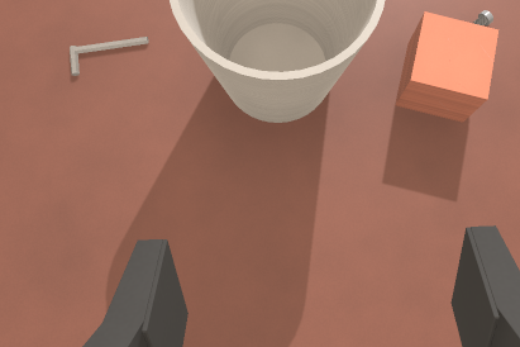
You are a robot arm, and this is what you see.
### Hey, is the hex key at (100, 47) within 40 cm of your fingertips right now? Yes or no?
Yes

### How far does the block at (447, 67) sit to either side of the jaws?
Right by 6.5 cm

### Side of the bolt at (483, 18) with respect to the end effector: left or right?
Right

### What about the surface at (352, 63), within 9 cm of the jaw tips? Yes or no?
No

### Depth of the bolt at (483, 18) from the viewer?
~30.3 cm

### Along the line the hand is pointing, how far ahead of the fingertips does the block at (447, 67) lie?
~15.1 cm

